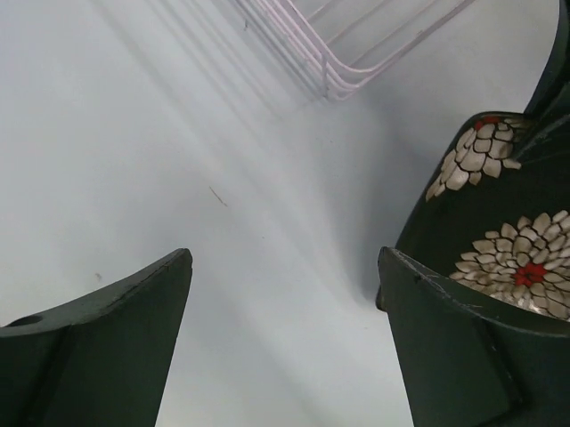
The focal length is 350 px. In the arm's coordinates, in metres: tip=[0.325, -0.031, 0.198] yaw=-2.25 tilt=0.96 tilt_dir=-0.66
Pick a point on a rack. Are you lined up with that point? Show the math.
Rack: at (356, 53)
Going straight down, the gripper lands at: (291, 250)
Gap right in the image ≈ 0.065 m
Gap up in the image ≈ 0.191 m
Image right, in the arm's axes = (cos(yaw), sin(yaw)) = (cos(-2.25), sin(-2.25)) = (-0.628, -0.778)
Image up, in the arm's axes = (-sin(yaw), cos(yaw)) = (0.778, -0.628)
Move = gap right · image right + gap up · image up = 0.065 · (-0.628, -0.778) + 0.191 · (0.778, -0.628) = (0.108, -0.171) m
Target = tip + move = (0.325, -0.031) + (0.108, -0.171) = (0.433, -0.202) m
Length of the move = √(0.108² + (-0.171)²) = 0.202 m
Lined up (within 0.02 m)? 0.202 ≥ 0.02, so no
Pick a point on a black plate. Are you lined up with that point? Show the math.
Black plate: at (499, 231)
Going straight down, the gripper lands at: (291, 250)
Gap right in the image ≈ 0.168 m
Gap up in the image ≈ 0.015 m
Image right, in the arm's axes = (cos(yaw), sin(yaw)) = (cos(-2.25), sin(-2.25)) = (-0.628, -0.778)
Image up, in the arm's axes = (-sin(yaw), cos(yaw)) = (0.778, -0.628)
Move = gap right · image right + gap up · image up = 0.168 · (-0.628, -0.778) + 0.015 · (0.778, -0.628) = (-0.094, -0.140) m
Target = tip + move = (0.325, -0.031) + (-0.094, -0.140) = (0.231, -0.171) m
Length of the move = √((-0.094)² + (-0.140)²) = 0.169 m
Lined up (within 0.02 m)? 0.169 ≥ 0.02, so no
